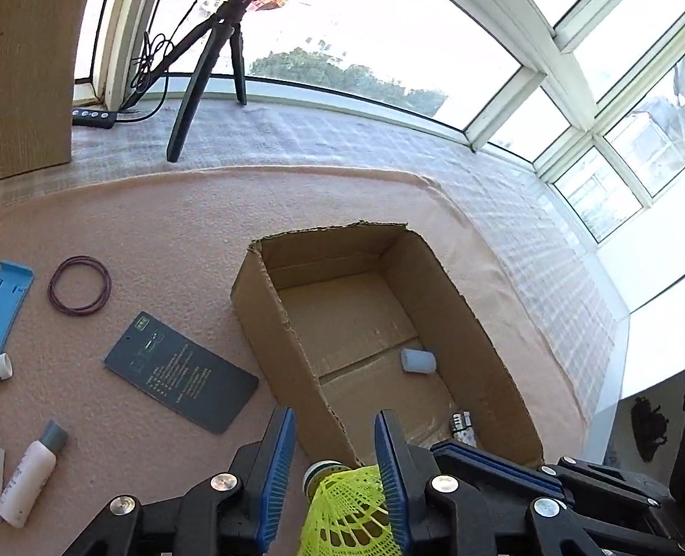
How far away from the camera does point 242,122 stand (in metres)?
0.428

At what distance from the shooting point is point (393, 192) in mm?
487

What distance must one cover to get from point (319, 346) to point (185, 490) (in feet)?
0.481

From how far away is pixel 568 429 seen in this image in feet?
1.263

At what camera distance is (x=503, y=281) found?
1.645 ft

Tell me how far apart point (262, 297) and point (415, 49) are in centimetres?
65.7

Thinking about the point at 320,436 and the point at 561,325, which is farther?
the point at 561,325

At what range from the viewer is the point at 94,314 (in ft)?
0.640

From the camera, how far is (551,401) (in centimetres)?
39.7

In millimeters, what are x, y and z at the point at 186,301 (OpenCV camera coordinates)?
(-116, 15, 238)

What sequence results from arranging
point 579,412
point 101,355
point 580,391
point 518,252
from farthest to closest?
point 518,252 → point 580,391 → point 579,412 → point 101,355

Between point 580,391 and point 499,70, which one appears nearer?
point 580,391

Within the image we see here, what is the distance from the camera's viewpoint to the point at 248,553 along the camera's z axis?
56 mm

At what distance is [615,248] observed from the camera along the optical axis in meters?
1.208

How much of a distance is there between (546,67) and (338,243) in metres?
0.869

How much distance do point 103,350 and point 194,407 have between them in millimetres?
75

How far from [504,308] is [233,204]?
38.2 cm

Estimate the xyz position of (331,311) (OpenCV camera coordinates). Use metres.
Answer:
(-0.009, 0.028, 0.291)

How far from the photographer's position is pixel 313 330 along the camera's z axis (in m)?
0.270

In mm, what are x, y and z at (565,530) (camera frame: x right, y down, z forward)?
(52, 54, 49)

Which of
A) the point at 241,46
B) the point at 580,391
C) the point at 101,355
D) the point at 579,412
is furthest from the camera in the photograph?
the point at 580,391

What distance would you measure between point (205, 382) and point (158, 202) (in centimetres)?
17.6

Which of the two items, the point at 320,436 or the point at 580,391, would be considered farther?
the point at 580,391
